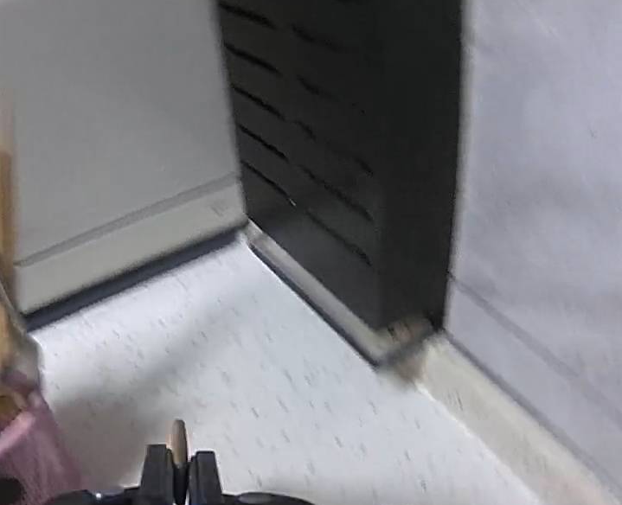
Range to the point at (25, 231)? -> 45.0 cm
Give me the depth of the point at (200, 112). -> 49.1 cm
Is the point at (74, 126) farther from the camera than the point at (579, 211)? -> Yes
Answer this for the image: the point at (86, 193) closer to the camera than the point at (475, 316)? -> No
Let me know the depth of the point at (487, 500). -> 36.3 cm
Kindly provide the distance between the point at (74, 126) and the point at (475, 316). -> 29.7 cm
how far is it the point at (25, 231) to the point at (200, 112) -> 16.1 cm
